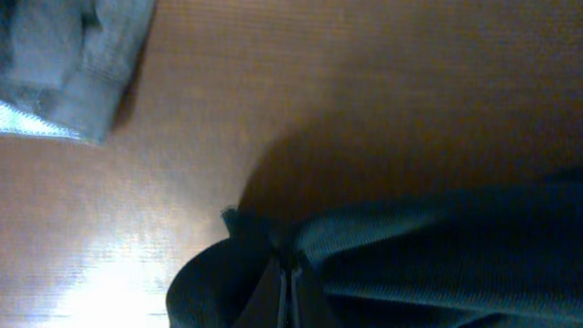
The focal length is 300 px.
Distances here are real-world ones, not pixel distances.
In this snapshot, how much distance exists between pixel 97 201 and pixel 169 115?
0.08 metres

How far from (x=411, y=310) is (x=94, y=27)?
0.849 ft

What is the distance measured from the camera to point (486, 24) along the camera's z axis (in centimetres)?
18.6

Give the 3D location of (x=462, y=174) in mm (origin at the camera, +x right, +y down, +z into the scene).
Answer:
(120, 7, 208)

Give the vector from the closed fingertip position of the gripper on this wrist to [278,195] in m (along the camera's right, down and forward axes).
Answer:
(-0.009, -0.013, 0.109)

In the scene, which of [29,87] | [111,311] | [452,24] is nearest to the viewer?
[29,87]

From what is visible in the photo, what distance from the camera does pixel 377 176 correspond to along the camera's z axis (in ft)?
0.67

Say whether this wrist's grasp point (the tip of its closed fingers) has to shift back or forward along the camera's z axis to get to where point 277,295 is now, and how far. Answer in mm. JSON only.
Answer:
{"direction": "back", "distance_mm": 28}

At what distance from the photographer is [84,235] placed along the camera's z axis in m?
0.20

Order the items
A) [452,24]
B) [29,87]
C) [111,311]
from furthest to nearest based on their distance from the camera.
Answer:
1. [111,311]
2. [452,24]
3. [29,87]

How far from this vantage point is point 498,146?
0.20 metres

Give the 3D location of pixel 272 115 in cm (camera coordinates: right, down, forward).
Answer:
(-1.3, -3.2, 19.2)

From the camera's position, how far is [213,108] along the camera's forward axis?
0.19 meters

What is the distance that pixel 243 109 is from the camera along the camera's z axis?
0.19 metres

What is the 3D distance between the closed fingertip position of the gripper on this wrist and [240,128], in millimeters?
117

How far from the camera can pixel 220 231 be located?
0.683 ft

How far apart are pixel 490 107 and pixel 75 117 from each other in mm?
258

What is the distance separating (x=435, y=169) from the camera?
20.6cm

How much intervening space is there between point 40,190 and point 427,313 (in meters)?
0.28

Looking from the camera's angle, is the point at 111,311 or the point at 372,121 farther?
the point at 111,311

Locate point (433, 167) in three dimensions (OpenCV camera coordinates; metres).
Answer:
(0.098, 0.002, 0.206)

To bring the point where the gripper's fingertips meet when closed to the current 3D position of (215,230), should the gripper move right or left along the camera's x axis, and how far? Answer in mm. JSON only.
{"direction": "left", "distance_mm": 53}

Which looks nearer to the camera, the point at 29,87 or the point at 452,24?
the point at 29,87

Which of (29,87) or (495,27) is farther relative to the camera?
(495,27)

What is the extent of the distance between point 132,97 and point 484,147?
237mm

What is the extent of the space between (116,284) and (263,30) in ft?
0.67

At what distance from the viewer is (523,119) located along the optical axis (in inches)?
7.93
